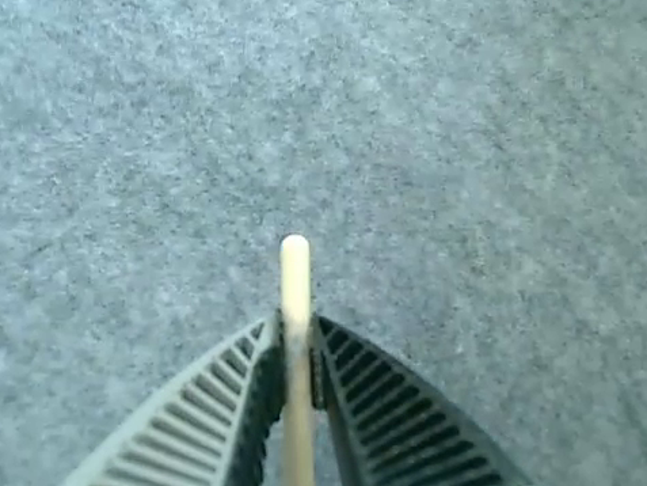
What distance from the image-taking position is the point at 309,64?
8.94 inches

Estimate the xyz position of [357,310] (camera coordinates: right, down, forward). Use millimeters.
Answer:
(10, 21, 187)

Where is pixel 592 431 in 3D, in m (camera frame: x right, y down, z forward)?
(0.083, 0.058, 0.186)

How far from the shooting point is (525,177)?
22.8 cm

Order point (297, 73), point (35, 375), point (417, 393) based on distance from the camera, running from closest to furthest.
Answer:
1. point (417, 393)
2. point (35, 375)
3. point (297, 73)

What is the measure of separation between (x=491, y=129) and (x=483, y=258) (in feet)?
0.19

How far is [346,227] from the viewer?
0.20 m

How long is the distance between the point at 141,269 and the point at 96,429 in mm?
44

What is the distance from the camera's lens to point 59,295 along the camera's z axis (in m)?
0.17

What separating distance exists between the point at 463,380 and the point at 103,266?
0.11m

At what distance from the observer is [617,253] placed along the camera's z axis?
222 millimetres

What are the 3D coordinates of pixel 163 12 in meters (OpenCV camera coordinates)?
(-0.056, -0.081, 0.221)

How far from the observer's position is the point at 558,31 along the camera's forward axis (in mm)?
268

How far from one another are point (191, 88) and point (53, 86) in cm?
4.2

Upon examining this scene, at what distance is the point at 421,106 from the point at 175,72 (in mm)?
90

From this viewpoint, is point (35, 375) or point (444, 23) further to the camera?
point (444, 23)

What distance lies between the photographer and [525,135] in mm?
237

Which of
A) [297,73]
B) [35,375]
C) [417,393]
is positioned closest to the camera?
[417,393]

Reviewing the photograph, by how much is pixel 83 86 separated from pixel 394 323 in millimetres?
123

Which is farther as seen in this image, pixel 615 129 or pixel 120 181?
pixel 615 129

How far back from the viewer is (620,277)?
21.7cm

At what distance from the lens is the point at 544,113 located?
244mm
